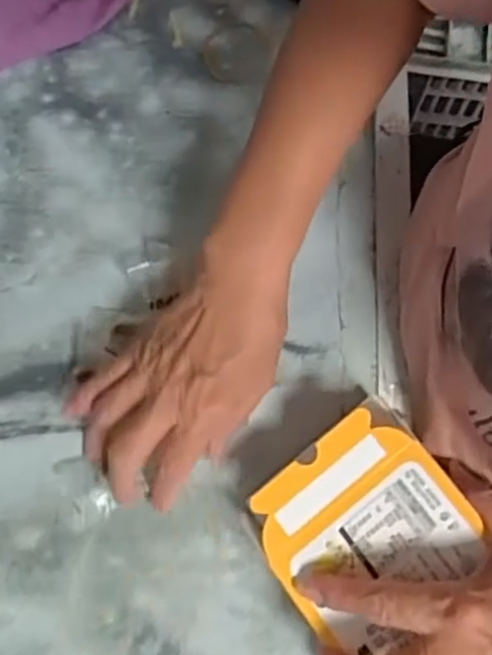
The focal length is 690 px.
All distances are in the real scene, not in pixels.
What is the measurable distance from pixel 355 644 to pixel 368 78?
1.004 feet

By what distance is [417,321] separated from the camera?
0.427 meters

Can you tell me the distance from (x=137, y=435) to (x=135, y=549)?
0.083 meters

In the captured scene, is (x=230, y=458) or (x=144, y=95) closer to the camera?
(x=230, y=458)

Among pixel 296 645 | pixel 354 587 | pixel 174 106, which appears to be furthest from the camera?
pixel 174 106

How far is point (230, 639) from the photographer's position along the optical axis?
17.01 inches

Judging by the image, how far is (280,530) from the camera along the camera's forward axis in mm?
401

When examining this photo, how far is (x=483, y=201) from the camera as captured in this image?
0.314 metres

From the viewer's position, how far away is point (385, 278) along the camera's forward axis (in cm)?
46.0

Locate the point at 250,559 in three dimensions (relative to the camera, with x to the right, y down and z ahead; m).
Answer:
(0.004, 0.136, 0.436)

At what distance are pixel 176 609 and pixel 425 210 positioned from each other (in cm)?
28.9

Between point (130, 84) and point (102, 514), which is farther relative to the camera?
point (130, 84)

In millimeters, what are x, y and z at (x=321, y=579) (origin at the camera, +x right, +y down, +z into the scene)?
(41, 133, 391)

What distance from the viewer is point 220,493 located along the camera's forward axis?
17.42 inches

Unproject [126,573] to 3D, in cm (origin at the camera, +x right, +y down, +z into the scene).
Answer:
(-6.9, 14.2, 43.8)

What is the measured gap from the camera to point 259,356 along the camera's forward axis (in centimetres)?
39.0

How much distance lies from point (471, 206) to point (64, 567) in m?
0.315

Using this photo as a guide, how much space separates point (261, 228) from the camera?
382 millimetres

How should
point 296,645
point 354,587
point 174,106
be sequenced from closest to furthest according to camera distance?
point 354,587, point 296,645, point 174,106

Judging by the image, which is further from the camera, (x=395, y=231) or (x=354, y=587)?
(x=395, y=231)

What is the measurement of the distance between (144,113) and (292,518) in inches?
11.53

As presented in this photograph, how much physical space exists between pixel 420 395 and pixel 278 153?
0.173 metres

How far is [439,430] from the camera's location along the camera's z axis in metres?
0.419
